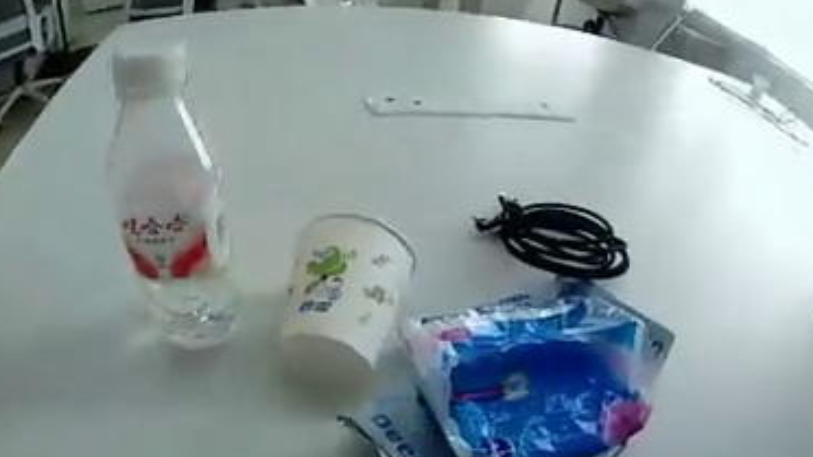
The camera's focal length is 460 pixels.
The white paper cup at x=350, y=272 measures 60 millimeters across.
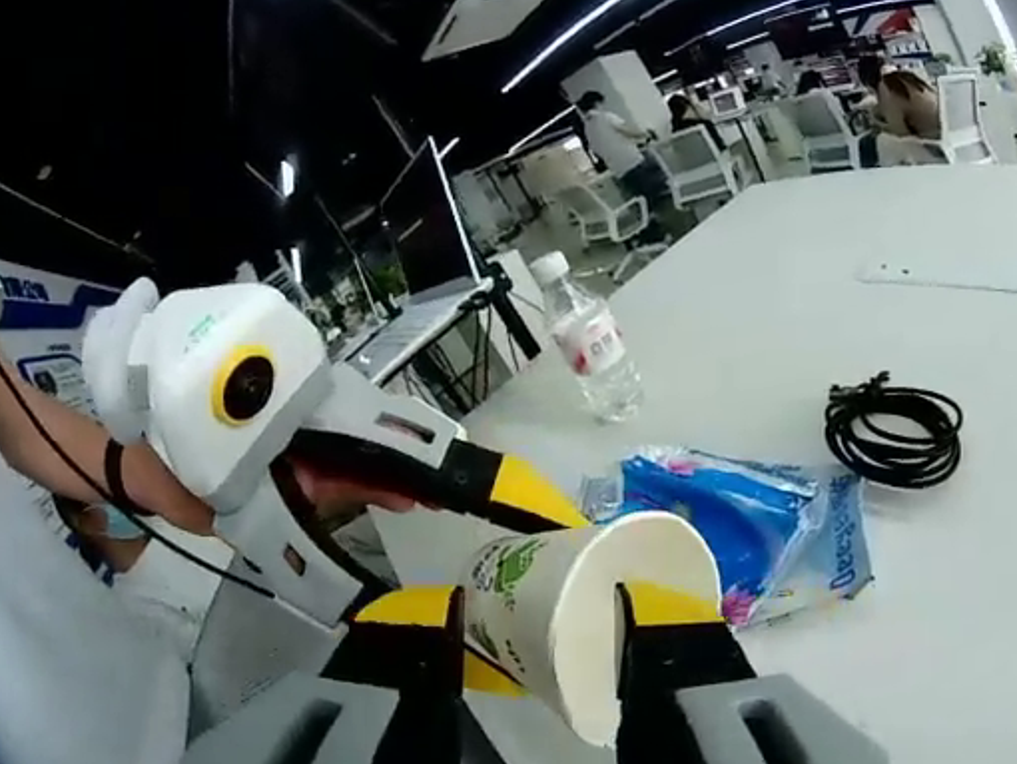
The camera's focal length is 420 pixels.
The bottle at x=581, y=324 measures 56 millimeters across.
